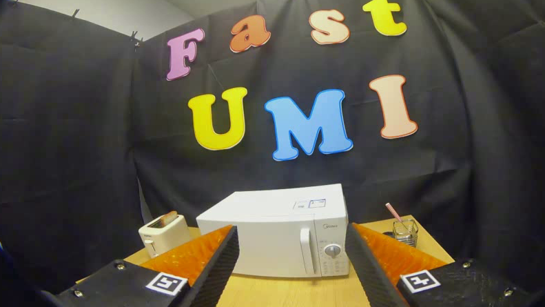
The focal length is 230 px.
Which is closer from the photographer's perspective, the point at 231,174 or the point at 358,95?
the point at 358,95

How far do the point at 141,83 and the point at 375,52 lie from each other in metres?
1.285

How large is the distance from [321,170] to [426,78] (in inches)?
25.44

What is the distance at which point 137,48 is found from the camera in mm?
1149

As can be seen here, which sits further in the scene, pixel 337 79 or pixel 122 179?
pixel 122 179

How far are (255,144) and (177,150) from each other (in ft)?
1.392

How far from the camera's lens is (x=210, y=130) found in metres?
1.037

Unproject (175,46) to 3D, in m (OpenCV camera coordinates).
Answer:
(-0.584, -0.691, 1.086)

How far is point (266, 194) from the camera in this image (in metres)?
0.745

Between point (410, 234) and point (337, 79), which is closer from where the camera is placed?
point (410, 234)

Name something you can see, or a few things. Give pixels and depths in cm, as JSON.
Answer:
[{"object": "small cream toaster", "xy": [163, 233], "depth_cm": 68.7}, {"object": "dial", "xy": [334, 250], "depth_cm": 48.4}, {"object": "pink straw", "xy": [393, 210], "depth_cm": 62.1}, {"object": "vertical handle", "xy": [305, 250], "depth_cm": 48.0}, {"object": "white microwave", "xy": [278, 236], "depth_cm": 51.7}]

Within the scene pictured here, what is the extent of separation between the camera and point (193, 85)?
105.8 centimetres

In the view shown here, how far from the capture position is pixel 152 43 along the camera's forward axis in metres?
1.123

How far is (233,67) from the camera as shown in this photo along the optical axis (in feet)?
3.303

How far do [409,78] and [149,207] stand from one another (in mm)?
1546

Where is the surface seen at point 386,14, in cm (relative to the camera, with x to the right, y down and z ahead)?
(54.0, -77.4, 79.7)

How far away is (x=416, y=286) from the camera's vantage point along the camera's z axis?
60 millimetres

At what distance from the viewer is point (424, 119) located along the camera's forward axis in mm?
752
